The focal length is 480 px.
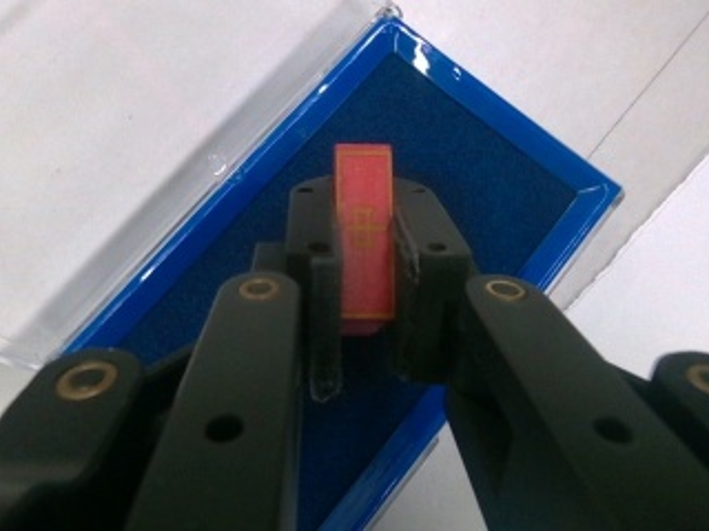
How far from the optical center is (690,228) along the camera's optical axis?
0.495 ft

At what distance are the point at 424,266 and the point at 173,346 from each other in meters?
0.069

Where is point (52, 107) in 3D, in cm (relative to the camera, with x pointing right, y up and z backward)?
(-9.3, 4.9, -14.1)

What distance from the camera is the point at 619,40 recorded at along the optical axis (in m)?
0.163

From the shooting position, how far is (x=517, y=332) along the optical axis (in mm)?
71

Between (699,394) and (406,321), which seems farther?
(406,321)

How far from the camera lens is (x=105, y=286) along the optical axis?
13.2cm

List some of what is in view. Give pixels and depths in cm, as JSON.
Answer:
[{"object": "blue tray", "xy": [519, 189], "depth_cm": 13.4}]

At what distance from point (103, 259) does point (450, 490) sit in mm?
116

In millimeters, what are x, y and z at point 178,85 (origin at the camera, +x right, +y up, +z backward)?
(-55, 56, -146)

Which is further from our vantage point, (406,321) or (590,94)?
(590,94)

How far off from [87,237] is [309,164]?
0.068m

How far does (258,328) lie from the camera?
0.069 meters

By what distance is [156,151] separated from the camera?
0.465 ft

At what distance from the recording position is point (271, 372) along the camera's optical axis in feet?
0.200

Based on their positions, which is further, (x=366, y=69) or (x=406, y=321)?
(x=366, y=69)

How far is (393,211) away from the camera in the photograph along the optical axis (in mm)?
103
